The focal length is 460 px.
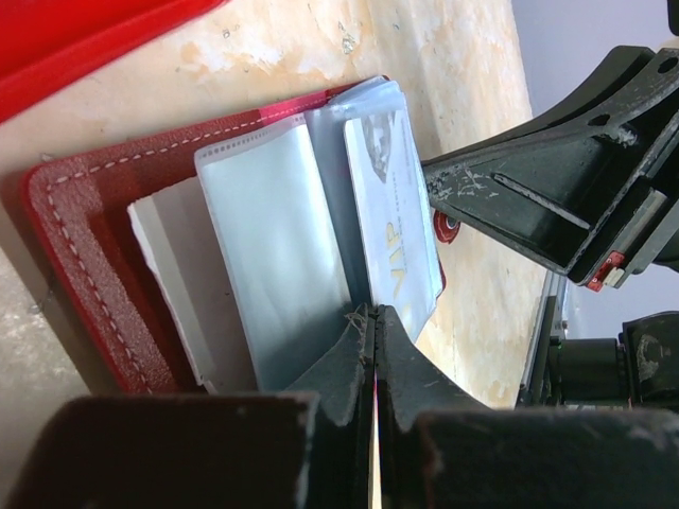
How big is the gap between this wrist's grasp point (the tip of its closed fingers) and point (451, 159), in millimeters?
78

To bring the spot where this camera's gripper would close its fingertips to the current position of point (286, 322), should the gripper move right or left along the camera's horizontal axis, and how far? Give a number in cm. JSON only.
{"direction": "left", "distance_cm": 2.5}

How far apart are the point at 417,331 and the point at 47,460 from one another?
0.152 meters

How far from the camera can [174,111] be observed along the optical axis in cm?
10.8

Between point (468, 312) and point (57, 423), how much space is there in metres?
0.256

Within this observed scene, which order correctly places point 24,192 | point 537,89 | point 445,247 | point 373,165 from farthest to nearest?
1. point 537,89
2. point 445,247
3. point 373,165
4. point 24,192

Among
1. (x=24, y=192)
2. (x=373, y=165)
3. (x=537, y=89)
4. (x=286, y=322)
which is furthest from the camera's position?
(x=537, y=89)

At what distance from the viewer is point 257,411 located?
34 millimetres

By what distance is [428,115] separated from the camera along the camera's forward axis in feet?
0.809

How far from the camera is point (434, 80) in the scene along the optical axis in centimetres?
26.2

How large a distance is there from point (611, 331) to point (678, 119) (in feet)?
2.107

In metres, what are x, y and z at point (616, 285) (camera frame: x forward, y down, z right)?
(0.182, 0.013, 0.116)

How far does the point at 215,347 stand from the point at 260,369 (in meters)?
0.012

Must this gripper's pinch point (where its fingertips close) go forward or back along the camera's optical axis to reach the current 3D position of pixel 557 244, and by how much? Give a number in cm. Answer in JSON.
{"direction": "forward", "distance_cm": 4.9}

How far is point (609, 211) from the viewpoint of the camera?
18.3 cm

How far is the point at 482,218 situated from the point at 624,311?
630mm

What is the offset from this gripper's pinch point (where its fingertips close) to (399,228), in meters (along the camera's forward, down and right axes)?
(0.014, -0.029, 0.010)

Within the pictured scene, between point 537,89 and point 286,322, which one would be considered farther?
point 537,89

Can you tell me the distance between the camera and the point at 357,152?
0.139 m

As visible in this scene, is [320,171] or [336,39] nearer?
[320,171]

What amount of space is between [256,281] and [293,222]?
20mm

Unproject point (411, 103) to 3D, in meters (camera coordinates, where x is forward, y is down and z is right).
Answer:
(0.229, -0.076, 0.036)

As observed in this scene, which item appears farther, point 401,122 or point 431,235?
point 431,235

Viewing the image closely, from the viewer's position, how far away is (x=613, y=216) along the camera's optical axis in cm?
18.3

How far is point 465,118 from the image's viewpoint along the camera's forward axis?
307mm

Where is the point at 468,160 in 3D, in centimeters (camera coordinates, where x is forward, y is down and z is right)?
(18.5, -3.9, 5.3)

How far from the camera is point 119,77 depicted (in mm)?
98
